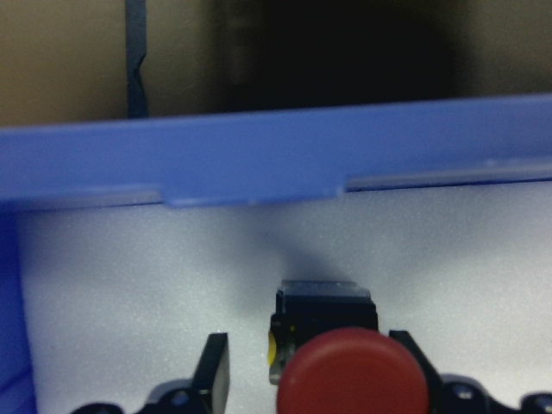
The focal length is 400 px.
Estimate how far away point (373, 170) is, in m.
0.10
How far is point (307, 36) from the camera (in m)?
0.20
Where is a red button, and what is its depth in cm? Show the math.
Location: (349, 370)
Opposite edges: (284, 370), (422, 370)
Span in the image = 422 - 284 = 138 px
True span ≈ 4.3 cm
Distance = focal length · true span / span in the image = 400 · 4.3 / 138 = 12.5 cm
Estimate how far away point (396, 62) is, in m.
0.20
